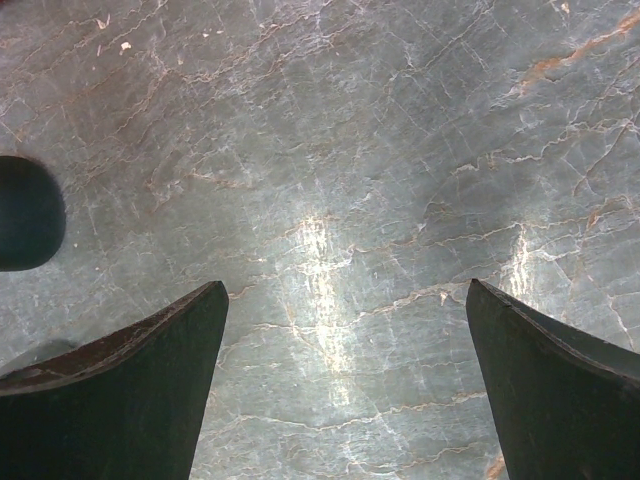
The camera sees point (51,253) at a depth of 14 in.
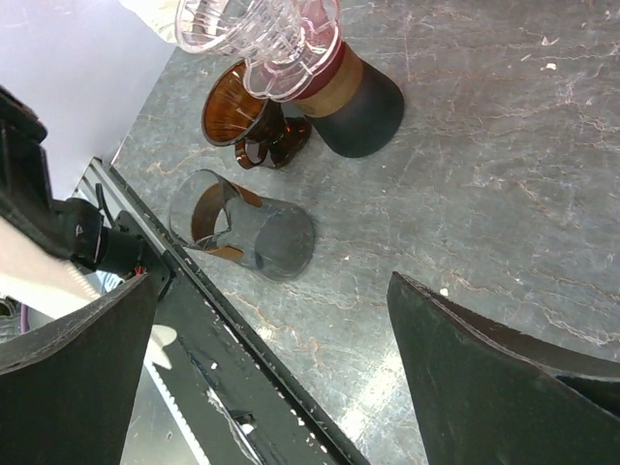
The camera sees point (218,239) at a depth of 14 in.
